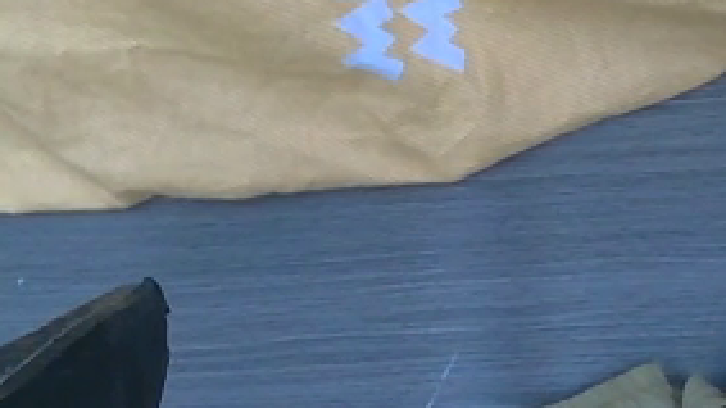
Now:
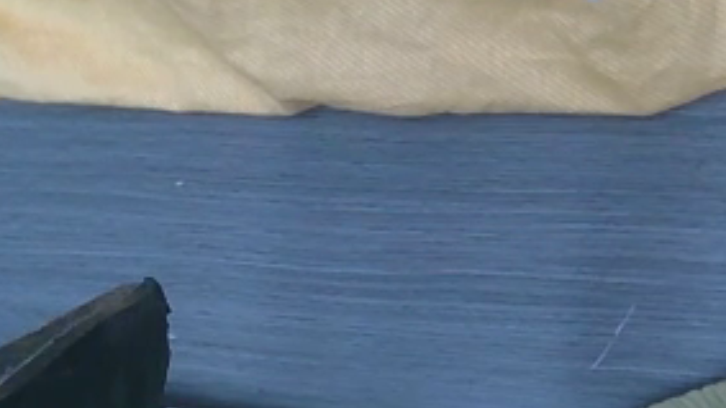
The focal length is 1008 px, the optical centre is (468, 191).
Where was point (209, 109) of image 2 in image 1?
[46, 208]
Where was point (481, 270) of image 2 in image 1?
[315, 334]
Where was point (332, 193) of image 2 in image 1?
[171, 277]
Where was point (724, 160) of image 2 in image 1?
[524, 215]
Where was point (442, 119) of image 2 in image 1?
[270, 200]
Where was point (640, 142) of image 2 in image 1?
[450, 206]
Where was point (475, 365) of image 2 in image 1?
out of view
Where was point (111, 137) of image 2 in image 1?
out of view
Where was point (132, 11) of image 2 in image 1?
out of view
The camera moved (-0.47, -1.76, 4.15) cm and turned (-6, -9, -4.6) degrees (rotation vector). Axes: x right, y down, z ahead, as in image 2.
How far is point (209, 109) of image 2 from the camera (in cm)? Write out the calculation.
Same point in image 1: (46, 208)
Lens distortion: small
With the camera's turn undone = (46, 208) rotated by (6, 9, 4.6) degrees = (224, 78)
Shift in y = 78 - 109 = -31 px
Pixels from centre = 78 - 191 = -113 px
Depth = (focal length · move down - pixels from centre · move ahead) / shift = (1008 · (-1.76) - (-113) · 4.15) / (-31) = (-1774.08 - (-468.95)) / (-31) = -1305.13 / (-31) = 42.1 cm
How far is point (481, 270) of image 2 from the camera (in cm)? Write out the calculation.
Same point in image 1: (315, 334)
Lens distortion: small
With the camera's turn undone = (315, 334) rotated by (6, 9, 4.6) degrees = (469, 220)
Shift in y = 220 - 270 = -50 px
Pixels from centre = 220 - 191 = 29 px
Depth = (focal length · move down - pixels from centre · move ahead) / shift = (1008 · (-1.76) - 29 · 4.15) / (-50) = (-1774.08 - 120.35) / (-50) = -1894.43 / (-50) = 37.9 cm
